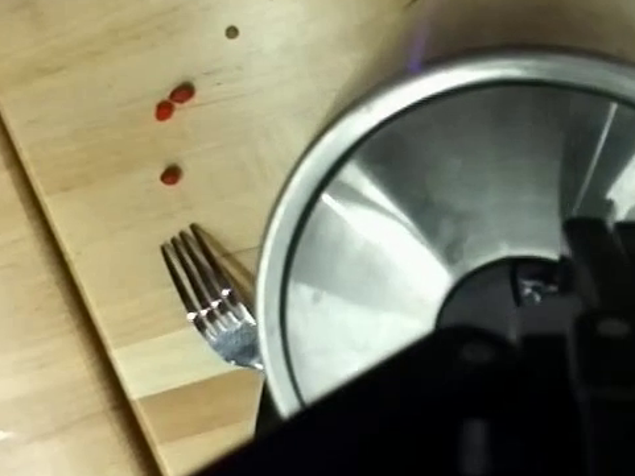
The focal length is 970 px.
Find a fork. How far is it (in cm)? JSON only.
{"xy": [210, 298], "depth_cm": 43.7}
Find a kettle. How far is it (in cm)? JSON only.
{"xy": [580, 90], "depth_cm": 18.5}
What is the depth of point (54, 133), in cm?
43.5
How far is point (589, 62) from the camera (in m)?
0.183
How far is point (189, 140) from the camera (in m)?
0.428
